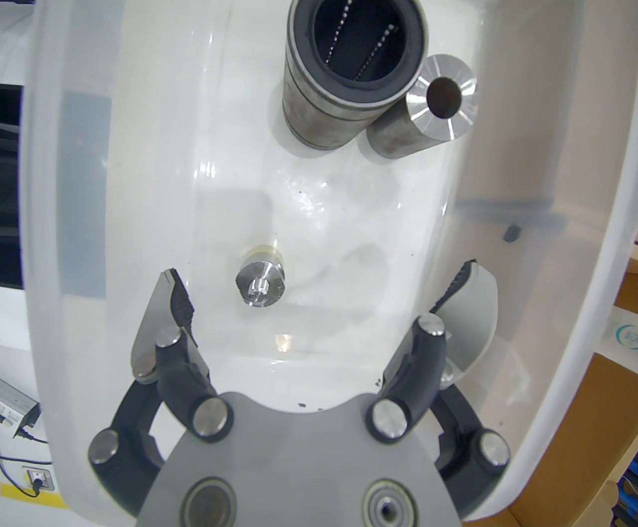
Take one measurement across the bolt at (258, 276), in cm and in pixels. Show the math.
Physical span ≈ 2.4 cm
Edges: (235, 279), (284, 273)
Span in pixels = √((284 − 235)² + (279 − 273)²) = 49 px
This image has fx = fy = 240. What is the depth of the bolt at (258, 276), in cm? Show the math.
Depth = focal length × physical span ÷ span in pixels = 240 × 2.4 ÷ 49 = 11.8 cm
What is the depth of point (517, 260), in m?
0.12
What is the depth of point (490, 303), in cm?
8.5
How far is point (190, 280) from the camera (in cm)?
16.2
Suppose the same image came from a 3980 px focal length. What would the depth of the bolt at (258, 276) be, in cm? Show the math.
Depth = focal length × physical span ÷ span in pixels = 3980 × 2.4 ÷ 49 = 194.9 cm
